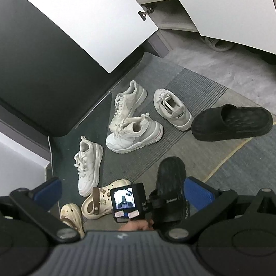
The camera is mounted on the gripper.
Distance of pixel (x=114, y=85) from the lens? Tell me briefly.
Looks like 121.9 cm.
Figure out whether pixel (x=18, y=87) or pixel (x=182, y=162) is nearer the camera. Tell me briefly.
pixel (x=182, y=162)
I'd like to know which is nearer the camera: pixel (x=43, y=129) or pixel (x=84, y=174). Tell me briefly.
Pixel (x=84, y=174), by the look of it.
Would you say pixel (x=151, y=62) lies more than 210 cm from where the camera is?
No
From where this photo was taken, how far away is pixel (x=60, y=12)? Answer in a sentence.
It's 70.4 cm away.
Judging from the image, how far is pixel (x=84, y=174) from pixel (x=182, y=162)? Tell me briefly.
Roughly 43.4 cm.
